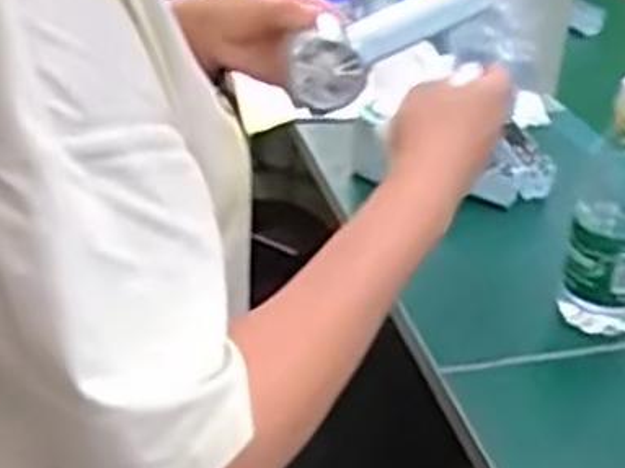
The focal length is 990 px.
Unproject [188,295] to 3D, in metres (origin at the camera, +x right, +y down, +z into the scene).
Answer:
(-0.057, 0.028, 0.453)

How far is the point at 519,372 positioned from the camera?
2.200 ft

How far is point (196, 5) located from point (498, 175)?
11.46 inches

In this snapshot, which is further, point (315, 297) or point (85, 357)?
point (315, 297)

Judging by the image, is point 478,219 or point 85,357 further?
point 478,219

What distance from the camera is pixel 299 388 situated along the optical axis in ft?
1.718

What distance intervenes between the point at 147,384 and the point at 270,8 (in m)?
0.406

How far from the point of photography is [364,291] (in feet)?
1.749

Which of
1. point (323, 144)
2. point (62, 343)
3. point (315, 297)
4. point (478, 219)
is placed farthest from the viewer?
point (323, 144)

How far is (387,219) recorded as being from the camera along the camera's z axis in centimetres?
53.8

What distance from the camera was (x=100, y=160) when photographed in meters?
0.433

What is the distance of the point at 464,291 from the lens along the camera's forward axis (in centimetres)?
91.6

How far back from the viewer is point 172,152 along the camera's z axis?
46.4 centimetres

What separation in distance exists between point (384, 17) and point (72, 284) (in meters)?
0.384

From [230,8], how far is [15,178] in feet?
1.329

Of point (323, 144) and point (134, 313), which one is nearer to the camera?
point (134, 313)

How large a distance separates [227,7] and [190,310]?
1.279ft

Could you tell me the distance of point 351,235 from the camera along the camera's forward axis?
0.548 m

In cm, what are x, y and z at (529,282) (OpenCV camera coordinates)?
(20.0, 4.5, 92.2)

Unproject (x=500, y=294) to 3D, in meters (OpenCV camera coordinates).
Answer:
(0.174, 0.056, 0.924)

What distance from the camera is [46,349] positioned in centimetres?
42.4

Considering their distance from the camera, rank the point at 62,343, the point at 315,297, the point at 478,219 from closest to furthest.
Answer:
the point at 62,343 < the point at 315,297 < the point at 478,219

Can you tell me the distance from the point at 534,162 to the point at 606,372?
0.254m
